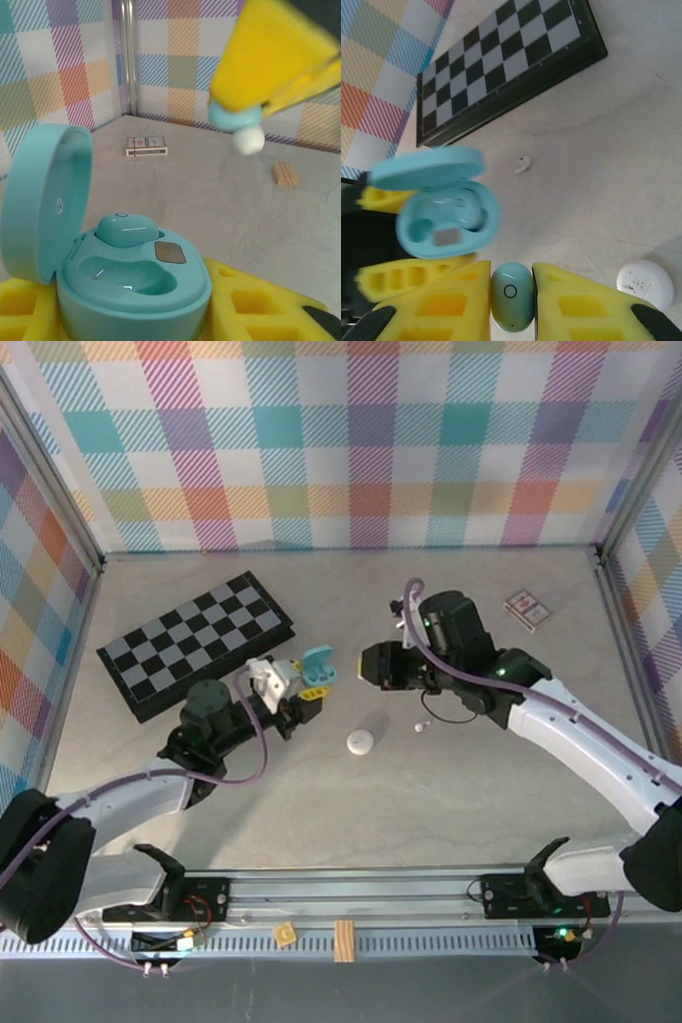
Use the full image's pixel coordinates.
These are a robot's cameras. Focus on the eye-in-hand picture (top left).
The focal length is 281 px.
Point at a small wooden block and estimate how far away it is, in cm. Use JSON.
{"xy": [285, 175], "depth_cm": 48.4}
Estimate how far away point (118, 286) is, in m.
0.059
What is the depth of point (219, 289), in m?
0.067
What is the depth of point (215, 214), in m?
0.428
